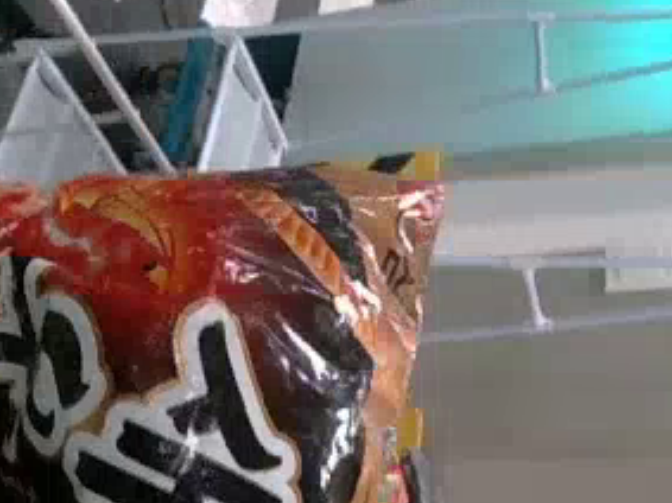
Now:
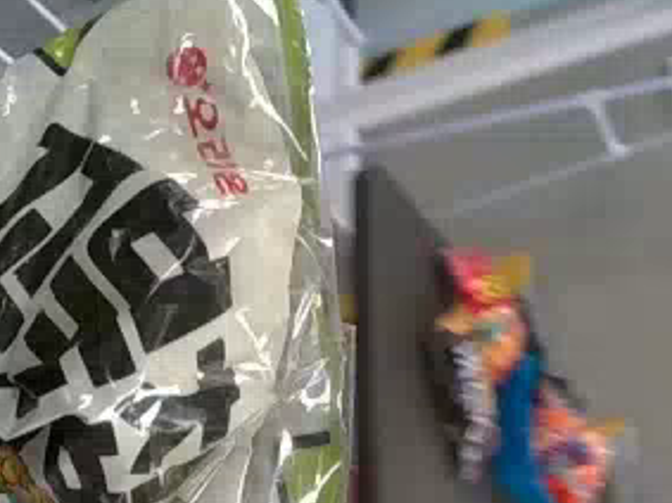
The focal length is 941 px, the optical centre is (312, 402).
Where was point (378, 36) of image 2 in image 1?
[306, 145]
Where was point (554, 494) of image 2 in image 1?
out of view
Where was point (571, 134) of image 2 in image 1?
[492, 293]
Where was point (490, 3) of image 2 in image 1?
[427, 138]
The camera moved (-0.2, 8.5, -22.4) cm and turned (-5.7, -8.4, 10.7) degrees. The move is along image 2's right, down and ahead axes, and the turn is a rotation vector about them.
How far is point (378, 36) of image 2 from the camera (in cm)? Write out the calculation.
In image 1: (306, 145)
Lens distortion: small
With the camera's turn undone = (306, 145) rotated by (5.7, 8.4, -10.7) degrees = (387, 32)
Parallax in x = 387 - 378 = 9 px, too small to triangulate
Depth by eye ≈ 221.6 cm
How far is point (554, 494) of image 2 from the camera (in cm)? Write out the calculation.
In image 1: out of view, so can't triangulate
Depth by eye ≈ 156.3 cm
